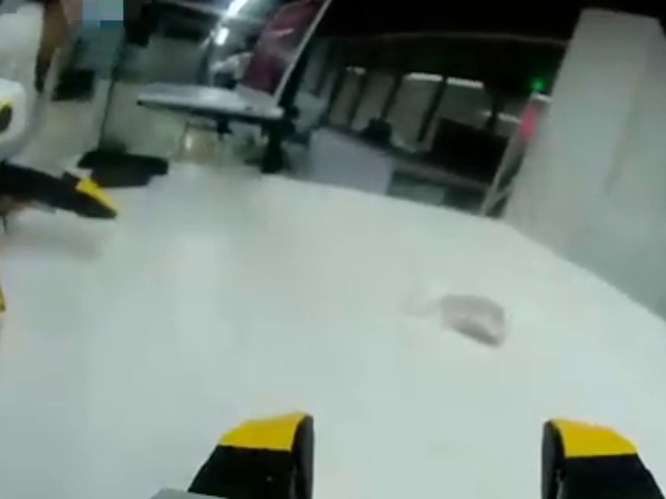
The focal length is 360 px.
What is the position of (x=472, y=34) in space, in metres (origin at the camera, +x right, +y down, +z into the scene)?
(1.437, -2.470, 3.298)

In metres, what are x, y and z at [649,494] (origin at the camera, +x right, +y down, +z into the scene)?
(0.061, 0.053, 0.038)

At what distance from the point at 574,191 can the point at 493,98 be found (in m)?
1.452

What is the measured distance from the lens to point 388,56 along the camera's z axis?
4.445 meters

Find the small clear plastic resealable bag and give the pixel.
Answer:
(474, 319)

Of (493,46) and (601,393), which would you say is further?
(493,46)

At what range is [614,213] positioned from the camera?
2.019m

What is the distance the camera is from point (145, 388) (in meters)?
0.183

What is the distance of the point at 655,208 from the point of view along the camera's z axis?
173.1 centimetres

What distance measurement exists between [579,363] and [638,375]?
120mm

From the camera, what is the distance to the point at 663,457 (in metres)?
0.183

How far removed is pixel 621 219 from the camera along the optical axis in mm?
1964

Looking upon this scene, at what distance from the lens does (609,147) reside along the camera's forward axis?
2.049 metres

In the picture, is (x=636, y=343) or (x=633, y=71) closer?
(x=636, y=343)

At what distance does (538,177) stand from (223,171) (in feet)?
8.983

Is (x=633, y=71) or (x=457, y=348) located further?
(x=633, y=71)

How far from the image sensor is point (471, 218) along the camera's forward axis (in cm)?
100.1

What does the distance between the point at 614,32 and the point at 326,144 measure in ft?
8.884
